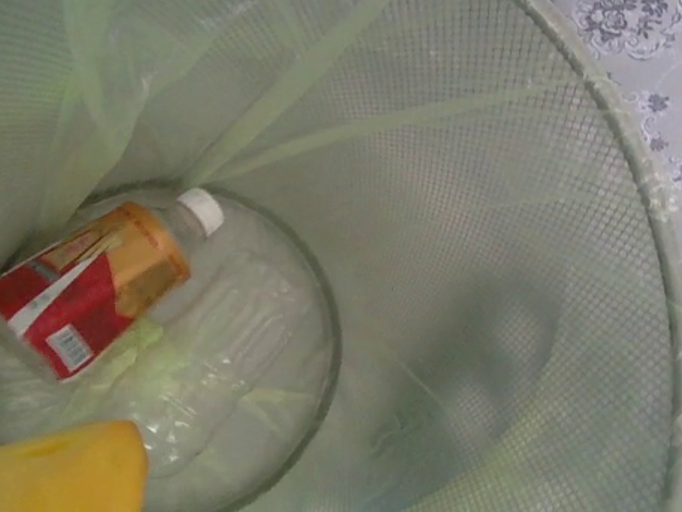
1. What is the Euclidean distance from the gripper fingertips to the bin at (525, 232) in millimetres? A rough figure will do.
170 millimetres away.
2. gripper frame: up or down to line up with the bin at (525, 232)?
It's down.
